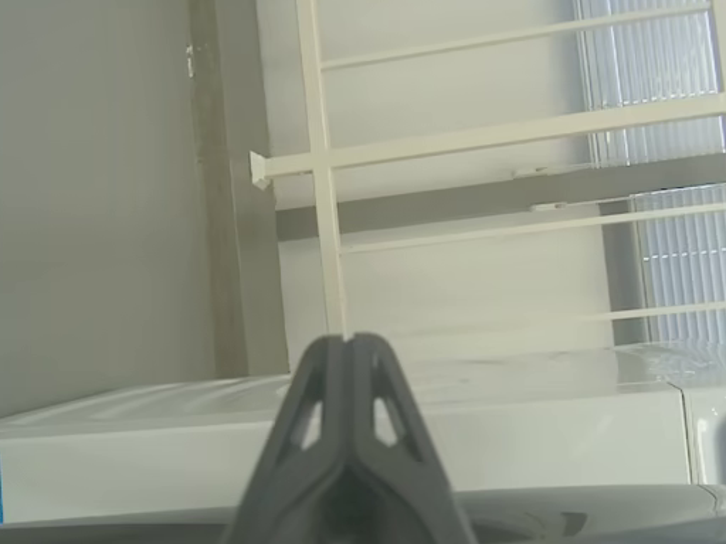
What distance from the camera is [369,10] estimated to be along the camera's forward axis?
1.258 metres

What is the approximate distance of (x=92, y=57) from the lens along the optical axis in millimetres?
932

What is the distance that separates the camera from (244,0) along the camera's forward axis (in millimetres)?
1288

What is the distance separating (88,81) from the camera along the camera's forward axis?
91.4 centimetres

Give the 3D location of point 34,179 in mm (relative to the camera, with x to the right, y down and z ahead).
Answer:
(-386, -109, 813)

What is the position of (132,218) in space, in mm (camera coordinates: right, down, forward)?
(-327, -75, 990)

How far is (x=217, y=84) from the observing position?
3.920 ft

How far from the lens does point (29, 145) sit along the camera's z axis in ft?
2.648

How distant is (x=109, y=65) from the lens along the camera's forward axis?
38.11 inches

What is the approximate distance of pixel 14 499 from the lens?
59.3cm

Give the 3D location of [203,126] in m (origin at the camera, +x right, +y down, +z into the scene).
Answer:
(-0.276, -0.253, 1.201)

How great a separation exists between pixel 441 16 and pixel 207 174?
512mm

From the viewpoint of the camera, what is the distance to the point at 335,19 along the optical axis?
1272mm
